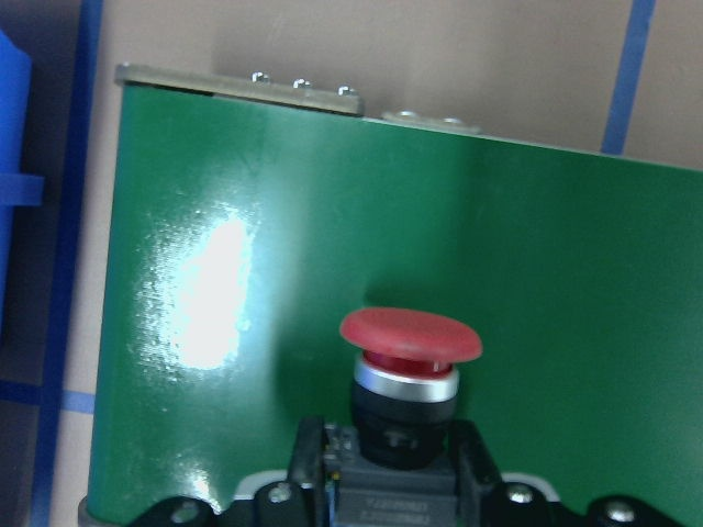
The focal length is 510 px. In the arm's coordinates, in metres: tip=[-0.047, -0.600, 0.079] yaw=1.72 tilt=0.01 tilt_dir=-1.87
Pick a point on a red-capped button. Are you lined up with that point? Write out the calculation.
Red-capped button: pixel (411, 343)
Going straight down, the gripper lands at: (393, 447)
Offset right in the image ≈ 0.005 m
Offset up in the image ≈ 0.038 m
Image right, in the arm's axes = (cos(yaw), sin(yaw)) = (cos(1.72), sin(1.72)) = (-0.149, 0.989)
Image up, in the arm's axes = (-sin(yaw), cos(yaw)) = (-0.989, -0.149)
Move = offset right × image right + offset up × image up = 0.005 × (-0.149, 0.989) + 0.038 × (-0.989, -0.149) = (-0.038, -0.001) m
Target = tip + move = (-0.047, -0.600) + (-0.038, -0.001) = (-0.085, -0.601) m
Distance to move = √((-0.038)² + (-0.001)²) = 0.038 m
Lined up (within 0.02 m)? 0.038 ≥ 0.02, so no
